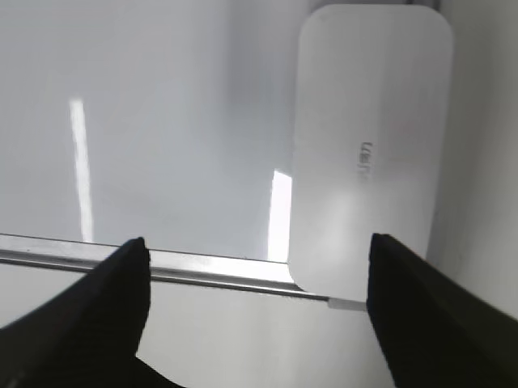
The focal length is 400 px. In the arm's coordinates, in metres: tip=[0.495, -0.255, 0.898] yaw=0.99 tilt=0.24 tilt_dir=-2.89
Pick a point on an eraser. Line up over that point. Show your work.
Eraser: pixel (368, 153)
Where the gripper would land: (286, 179)
Gap right in the picture ≈ 0.039 m
Gap up in the picture ≈ 0.021 m
Picture right, in the arm's axes = (cos(yaw), sin(yaw)) = (cos(0.99), sin(0.99)) = (0.549, 0.836)
Picture up, in the arm's axes = (-sin(yaw), cos(yaw)) = (-0.836, 0.549)
Move = gap right * picture right + gap up * picture up = 0.039 * (0.549, 0.836) + 0.021 * (-0.836, 0.549) = (0.004, 0.044) m
Goal = tip + move = (0.495, -0.255) + (0.004, 0.044) = (0.499, -0.211) m
Distance to move = sqrt(0.004^2 + 0.044^2) = 0.044 m
Lined up already (within 0.02 m)? 0.044 >= 0.02, so no
